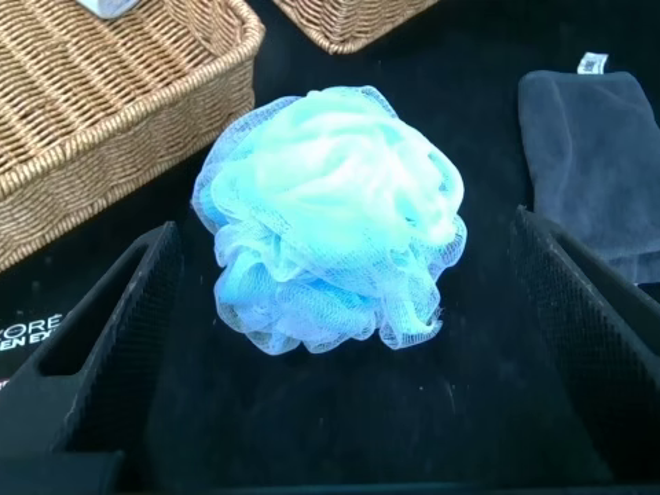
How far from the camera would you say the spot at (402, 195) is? 20.0 cm
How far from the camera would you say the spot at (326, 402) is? 25.4 cm
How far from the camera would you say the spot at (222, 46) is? 29.9 cm
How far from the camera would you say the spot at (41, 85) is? 28.8 cm
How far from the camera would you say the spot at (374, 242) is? 19.3 cm
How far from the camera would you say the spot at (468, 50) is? 38.0 cm
